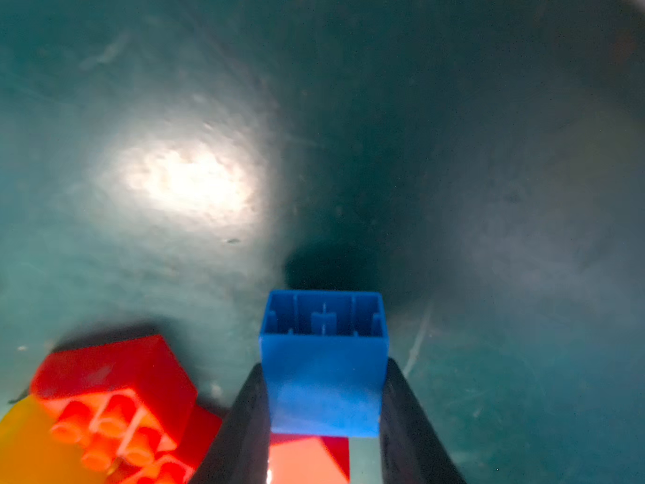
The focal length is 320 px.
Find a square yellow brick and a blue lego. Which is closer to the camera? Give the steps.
Square yellow brick: pixel (21, 467), depth ≈ 10.1 cm
Blue lego: pixel (325, 344), depth ≈ 7.9 cm
Comparison: 7.9 < 10.1
Closer: blue lego
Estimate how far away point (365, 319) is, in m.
0.087
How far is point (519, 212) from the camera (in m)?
0.086
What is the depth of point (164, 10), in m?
0.068
